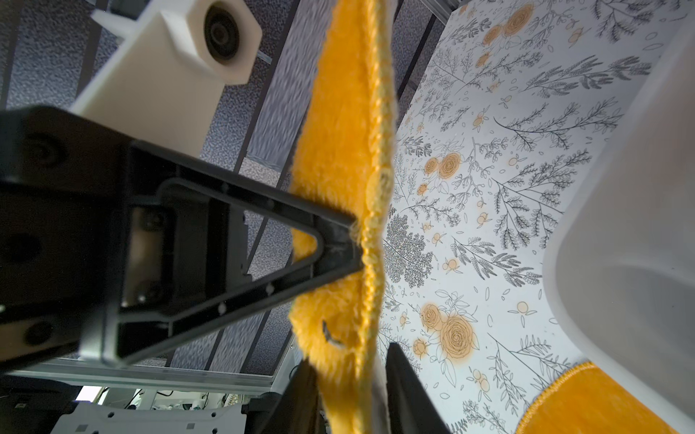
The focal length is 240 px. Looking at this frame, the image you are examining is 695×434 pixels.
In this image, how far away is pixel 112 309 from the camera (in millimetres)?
72

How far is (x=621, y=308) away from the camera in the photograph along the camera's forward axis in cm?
14.1

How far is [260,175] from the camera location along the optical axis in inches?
20.97

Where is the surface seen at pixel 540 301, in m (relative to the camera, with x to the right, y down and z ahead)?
(0.164, 0.067, 0.210)

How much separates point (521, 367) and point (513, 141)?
21.9 cm

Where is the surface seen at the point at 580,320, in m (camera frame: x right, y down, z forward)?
(0.124, 0.051, 0.131)

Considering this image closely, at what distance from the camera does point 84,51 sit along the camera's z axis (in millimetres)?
389

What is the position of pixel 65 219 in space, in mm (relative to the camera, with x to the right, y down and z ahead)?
(-79, 0, 67)

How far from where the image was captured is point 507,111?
0.302 metres

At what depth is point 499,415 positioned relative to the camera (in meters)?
0.209

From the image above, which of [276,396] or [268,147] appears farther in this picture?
[268,147]

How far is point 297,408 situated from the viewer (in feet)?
0.216

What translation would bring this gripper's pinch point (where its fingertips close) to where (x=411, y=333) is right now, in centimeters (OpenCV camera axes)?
(8.0, 9.1, 22.7)

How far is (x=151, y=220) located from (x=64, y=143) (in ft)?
0.086

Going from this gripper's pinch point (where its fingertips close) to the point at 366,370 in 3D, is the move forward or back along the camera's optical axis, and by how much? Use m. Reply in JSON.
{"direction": "back", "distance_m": 0.026}

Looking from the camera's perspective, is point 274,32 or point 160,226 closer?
point 160,226

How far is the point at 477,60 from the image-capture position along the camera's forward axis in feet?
1.245

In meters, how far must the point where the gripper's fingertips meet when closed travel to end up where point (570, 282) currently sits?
0.137

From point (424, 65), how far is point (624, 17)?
1.264 feet

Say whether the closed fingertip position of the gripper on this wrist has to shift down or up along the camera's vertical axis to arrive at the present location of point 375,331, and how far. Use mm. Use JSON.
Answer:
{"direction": "up", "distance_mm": 21}

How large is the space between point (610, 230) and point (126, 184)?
24.4cm

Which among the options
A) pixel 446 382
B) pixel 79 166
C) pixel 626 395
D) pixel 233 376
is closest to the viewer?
pixel 79 166

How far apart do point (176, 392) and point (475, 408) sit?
73.2 cm

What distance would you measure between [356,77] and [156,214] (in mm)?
74

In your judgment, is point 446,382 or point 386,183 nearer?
point 386,183

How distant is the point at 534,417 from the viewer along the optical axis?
18.6cm

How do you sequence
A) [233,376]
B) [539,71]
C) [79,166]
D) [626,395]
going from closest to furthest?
[79,166] → [626,395] → [539,71] → [233,376]
